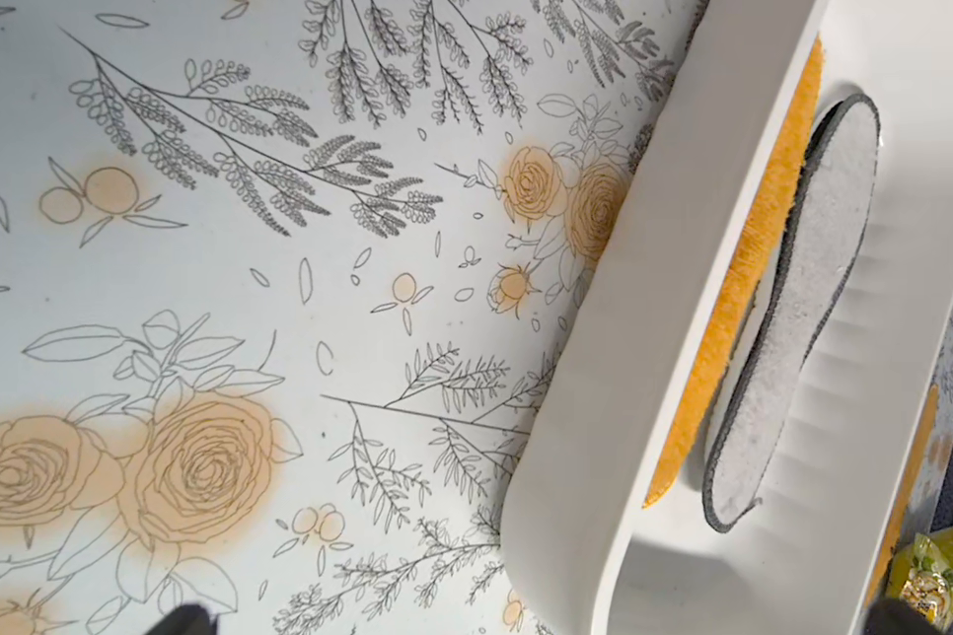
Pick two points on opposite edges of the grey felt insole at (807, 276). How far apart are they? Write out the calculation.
Actual span ~ 25.1 cm
Endpoints: (726, 530), (865, 97)
Span in pixels = sqrt((865 - 726)**2 + (530 - 97)**2) = 455 px
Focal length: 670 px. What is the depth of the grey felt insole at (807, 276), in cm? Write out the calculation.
Depth = focal length * actual span / span in pixels = 670 * 25.1 / 455 = 37.0 cm
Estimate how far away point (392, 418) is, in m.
0.229
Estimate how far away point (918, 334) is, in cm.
39.9
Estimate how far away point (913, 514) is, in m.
0.650
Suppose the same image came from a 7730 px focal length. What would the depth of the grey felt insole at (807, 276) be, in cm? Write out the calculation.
Depth = focal length * actual span / span in pixels = 7730 * 25.1 / 455 = 426.4 cm
